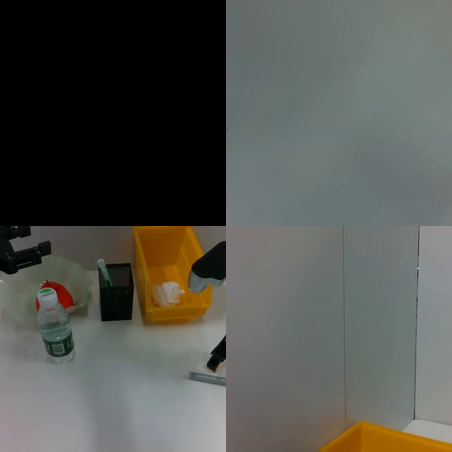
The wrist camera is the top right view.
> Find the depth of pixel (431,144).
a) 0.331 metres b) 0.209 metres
b)
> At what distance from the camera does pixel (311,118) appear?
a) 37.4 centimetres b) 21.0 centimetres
b)
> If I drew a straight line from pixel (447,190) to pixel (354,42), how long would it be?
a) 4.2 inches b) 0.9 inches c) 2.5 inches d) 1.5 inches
c)
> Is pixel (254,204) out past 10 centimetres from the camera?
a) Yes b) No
a)
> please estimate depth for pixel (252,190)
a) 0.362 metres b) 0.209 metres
b)
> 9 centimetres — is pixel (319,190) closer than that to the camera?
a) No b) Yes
a)
